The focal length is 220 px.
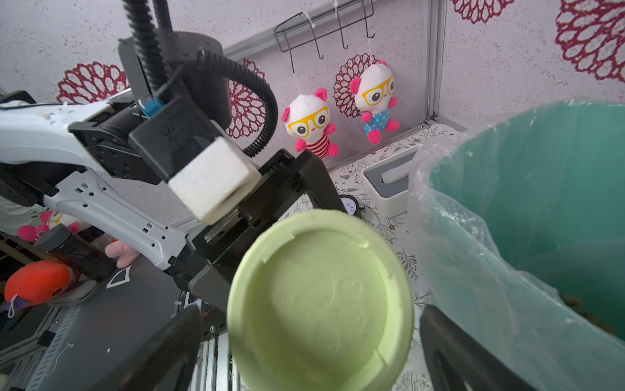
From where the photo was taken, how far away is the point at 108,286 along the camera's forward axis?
64.8 centimetres

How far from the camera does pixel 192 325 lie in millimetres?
89

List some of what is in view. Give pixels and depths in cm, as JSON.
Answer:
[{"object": "lid", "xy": [320, 308], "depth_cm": 9.2}]

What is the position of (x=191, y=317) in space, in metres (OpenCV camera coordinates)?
(-0.047, 0.045, 0.088)

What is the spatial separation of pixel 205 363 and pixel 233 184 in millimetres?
476

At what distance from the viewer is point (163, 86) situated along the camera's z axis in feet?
0.358

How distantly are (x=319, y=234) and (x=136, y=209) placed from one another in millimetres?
423

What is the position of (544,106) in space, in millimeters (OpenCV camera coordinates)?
(245, -87, 235)

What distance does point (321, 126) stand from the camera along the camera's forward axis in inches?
23.48

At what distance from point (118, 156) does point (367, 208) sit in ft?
1.578

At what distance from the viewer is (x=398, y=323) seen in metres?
0.086

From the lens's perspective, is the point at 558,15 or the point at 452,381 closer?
the point at 452,381

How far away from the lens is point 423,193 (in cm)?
19.7

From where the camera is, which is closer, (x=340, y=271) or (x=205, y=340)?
(x=340, y=271)

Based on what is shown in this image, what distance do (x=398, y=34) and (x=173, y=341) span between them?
2.530ft

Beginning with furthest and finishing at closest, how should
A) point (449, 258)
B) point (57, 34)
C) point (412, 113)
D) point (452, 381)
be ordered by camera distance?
point (412, 113) > point (57, 34) > point (449, 258) > point (452, 381)

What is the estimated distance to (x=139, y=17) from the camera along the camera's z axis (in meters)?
0.098

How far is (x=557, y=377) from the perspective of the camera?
139mm
